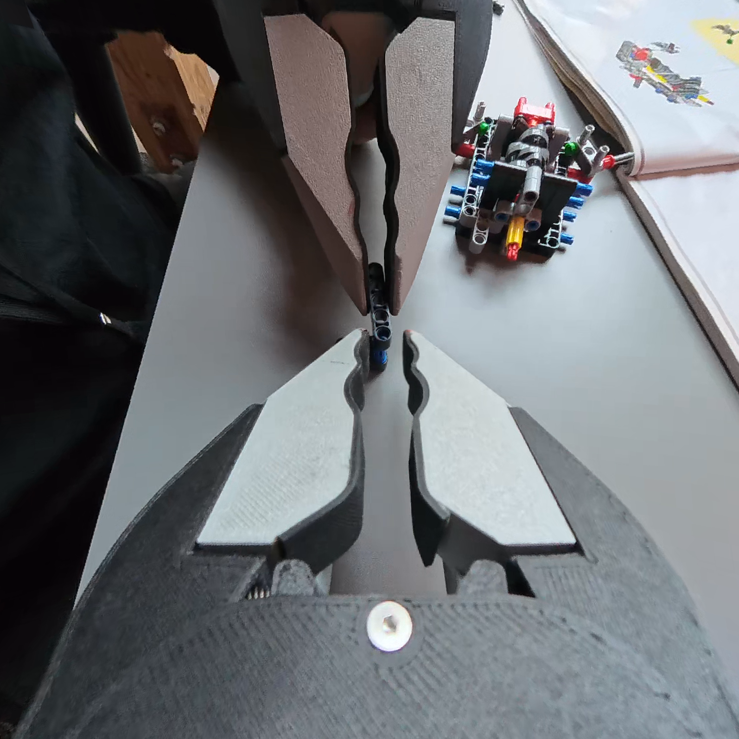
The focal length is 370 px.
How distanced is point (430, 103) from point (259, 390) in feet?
0.43

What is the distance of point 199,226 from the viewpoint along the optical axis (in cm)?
20.7

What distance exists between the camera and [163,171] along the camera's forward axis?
1112 mm

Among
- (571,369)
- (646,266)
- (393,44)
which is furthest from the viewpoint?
(646,266)

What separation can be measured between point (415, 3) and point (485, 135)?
0.11 m

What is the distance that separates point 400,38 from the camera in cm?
12.7

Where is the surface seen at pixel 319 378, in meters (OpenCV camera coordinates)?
(-0.014, 0.003, 0.106)

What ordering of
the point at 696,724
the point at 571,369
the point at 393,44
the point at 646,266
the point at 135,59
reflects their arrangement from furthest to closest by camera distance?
the point at 135,59 → the point at 646,266 → the point at 571,369 → the point at 393,44 → the point at 696,724

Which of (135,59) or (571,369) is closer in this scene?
(571,369)

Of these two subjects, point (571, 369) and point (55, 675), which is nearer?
point (55, 675)

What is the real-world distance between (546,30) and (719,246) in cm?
20.5

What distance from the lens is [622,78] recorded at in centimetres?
24.4

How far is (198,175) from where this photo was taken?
220 mm

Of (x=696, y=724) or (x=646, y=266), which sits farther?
(x=646, y=266)

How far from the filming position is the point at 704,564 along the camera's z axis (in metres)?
0.14

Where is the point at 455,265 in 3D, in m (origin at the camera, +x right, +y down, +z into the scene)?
(0.047, -0.056, 0.199)

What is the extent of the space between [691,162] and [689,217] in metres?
0.04

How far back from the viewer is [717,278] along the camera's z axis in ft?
0.63

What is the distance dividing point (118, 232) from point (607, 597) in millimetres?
280

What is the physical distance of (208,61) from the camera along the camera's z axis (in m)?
0.26

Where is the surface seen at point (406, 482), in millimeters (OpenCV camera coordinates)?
(16, 48, 157)

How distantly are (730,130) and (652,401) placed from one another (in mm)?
195

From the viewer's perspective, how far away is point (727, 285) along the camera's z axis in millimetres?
191
